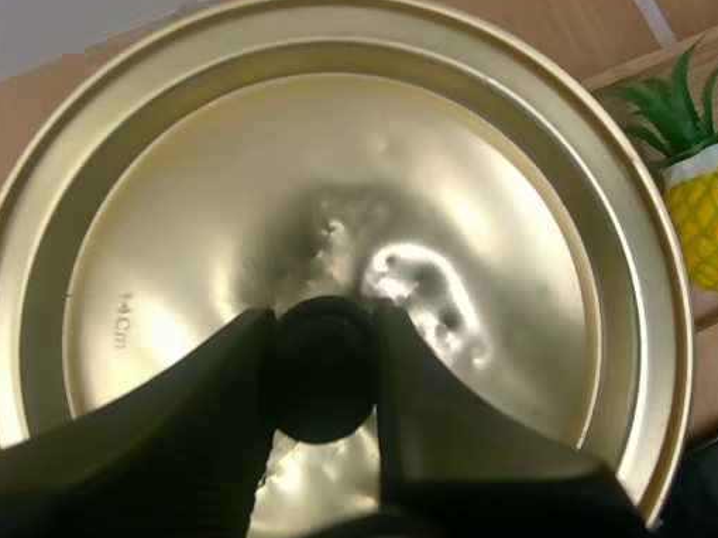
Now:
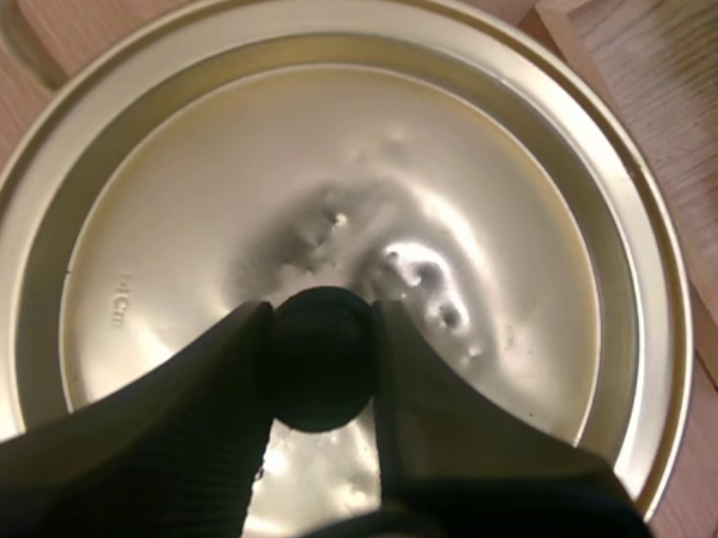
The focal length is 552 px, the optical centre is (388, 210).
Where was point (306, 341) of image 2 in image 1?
moved
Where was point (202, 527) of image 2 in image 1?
on the gripper
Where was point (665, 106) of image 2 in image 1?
hidden
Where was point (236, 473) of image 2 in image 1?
on the gripper
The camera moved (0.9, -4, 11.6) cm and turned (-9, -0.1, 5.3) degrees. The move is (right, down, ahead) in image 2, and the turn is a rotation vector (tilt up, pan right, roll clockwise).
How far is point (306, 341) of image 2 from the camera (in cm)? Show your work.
Match in image 1: it moved, so can't triangulate
Estimated depth ~ 11.9 cm
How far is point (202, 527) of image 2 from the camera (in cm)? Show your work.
Match in image 1: it moves with the camera, so can't triangulate
Estimated depth ~ 8.7 cm
